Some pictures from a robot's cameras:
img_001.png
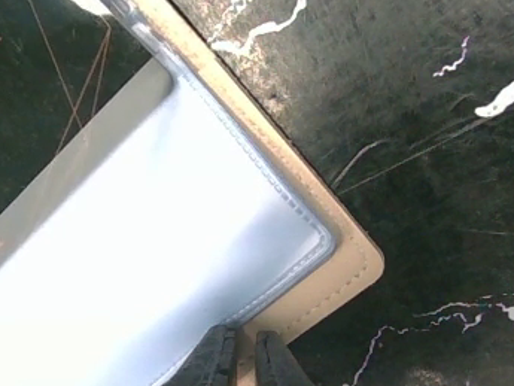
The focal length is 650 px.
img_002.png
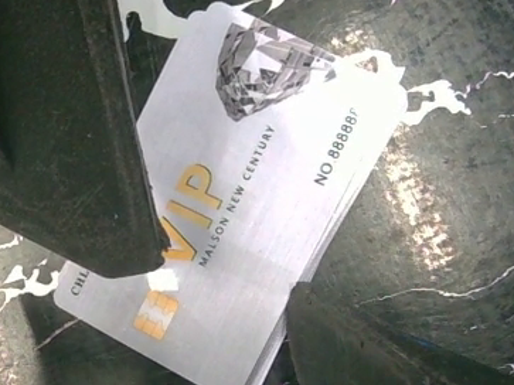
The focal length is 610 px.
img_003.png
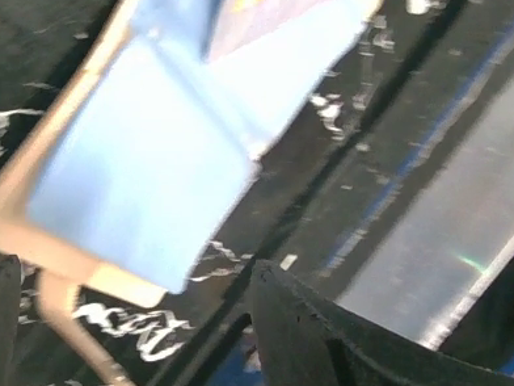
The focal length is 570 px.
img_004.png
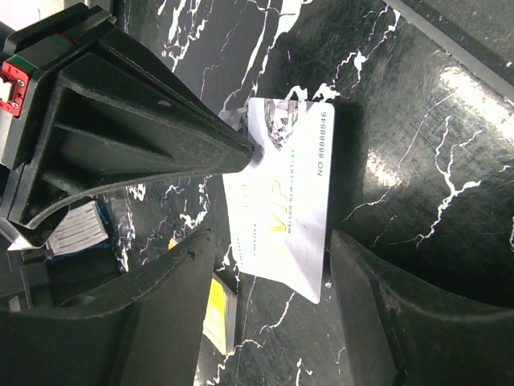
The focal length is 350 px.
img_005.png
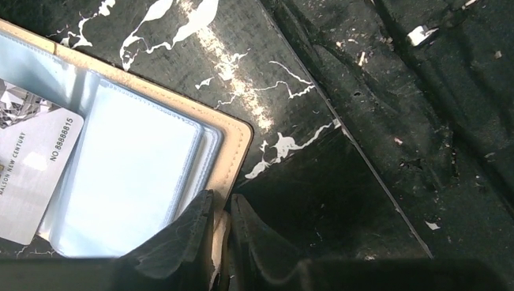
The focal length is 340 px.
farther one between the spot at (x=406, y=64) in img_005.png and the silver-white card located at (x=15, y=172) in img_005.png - the silver-white card located at (x=15, y=172) in img_005.png
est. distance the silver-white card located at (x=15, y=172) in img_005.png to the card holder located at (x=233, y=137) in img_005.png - 4 inches
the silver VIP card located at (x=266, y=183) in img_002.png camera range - 6 inches
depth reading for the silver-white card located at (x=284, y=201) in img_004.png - 6 inches
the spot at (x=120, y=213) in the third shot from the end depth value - 7 inches
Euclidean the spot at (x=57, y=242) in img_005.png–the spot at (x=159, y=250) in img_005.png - 5 inches
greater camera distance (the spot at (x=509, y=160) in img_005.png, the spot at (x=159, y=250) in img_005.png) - the spot at (x=509, y=160) in img_005.png
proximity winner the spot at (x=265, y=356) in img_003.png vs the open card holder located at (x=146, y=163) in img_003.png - the spot at (x=265, y=356) in img_003.png
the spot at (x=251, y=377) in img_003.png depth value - 16 inches
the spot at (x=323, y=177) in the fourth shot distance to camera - 5 inches
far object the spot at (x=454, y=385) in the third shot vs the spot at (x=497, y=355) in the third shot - the spot at (x=497, y=355) in the third shot
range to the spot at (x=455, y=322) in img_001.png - 6 inches
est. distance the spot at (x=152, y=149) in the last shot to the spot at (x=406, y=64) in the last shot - 4 inches
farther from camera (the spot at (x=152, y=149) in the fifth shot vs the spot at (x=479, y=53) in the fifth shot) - the spot at (x=152, y=149) in the fifth shot
